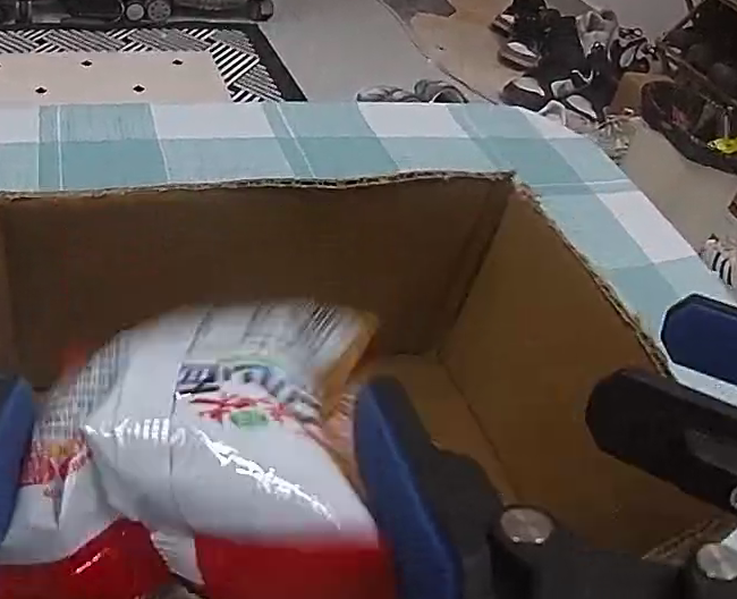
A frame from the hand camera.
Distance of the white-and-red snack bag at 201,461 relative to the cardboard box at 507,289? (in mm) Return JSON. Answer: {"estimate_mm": 233}
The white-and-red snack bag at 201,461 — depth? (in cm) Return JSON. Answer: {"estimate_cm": 12.6}
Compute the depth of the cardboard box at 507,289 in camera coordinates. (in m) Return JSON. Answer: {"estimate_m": 0.335}
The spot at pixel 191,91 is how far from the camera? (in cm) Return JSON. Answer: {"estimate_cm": 181.4}
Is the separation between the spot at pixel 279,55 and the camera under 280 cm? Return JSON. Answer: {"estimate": true}
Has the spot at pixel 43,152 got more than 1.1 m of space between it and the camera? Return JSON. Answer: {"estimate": false}
